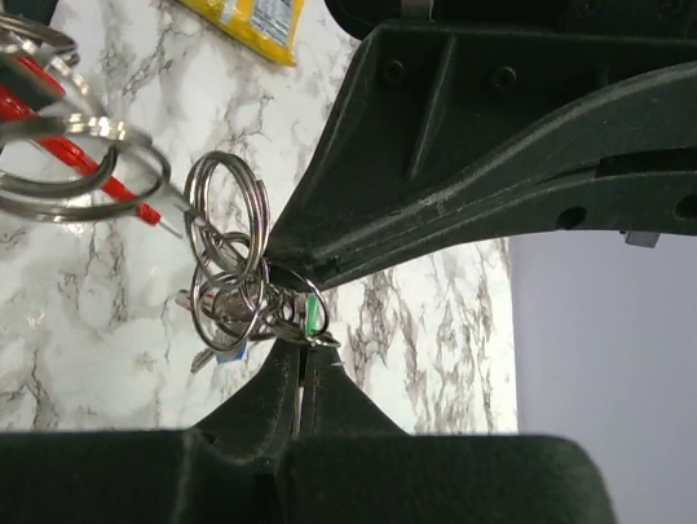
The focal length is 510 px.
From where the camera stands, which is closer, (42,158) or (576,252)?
(42,158)

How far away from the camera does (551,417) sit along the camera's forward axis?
72.6 centimetres

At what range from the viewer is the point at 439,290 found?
69.7 cm

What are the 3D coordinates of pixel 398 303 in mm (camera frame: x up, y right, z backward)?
(-52, 62, -633)

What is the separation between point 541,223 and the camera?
5.35 inches

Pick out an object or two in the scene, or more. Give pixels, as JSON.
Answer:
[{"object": "rings", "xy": [225, 255]}, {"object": "green tag", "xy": [314, 315]}, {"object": "red keyring", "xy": [9, 102]}]

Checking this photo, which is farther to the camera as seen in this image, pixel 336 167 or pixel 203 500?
pixel 336 167

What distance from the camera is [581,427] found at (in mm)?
692

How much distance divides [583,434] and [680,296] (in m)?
0.217

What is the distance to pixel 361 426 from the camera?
81 mm

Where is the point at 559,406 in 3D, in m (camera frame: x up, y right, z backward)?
(-0.206, 0.299, -0.724)

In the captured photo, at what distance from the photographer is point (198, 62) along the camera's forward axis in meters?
0.514

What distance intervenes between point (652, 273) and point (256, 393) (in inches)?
28.78

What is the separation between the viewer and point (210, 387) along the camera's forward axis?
43.5 centimetres

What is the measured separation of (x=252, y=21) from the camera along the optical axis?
0.548 meters

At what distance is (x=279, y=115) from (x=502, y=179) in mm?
494

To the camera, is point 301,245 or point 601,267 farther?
point 601,267

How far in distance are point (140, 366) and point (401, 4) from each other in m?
0.349
